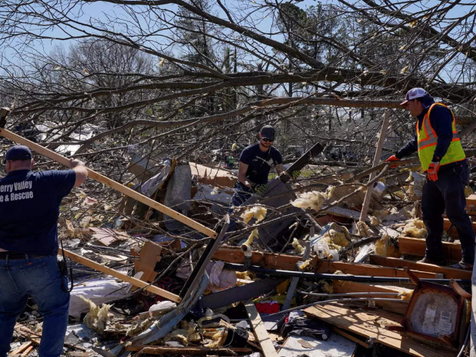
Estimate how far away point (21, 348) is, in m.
3.970
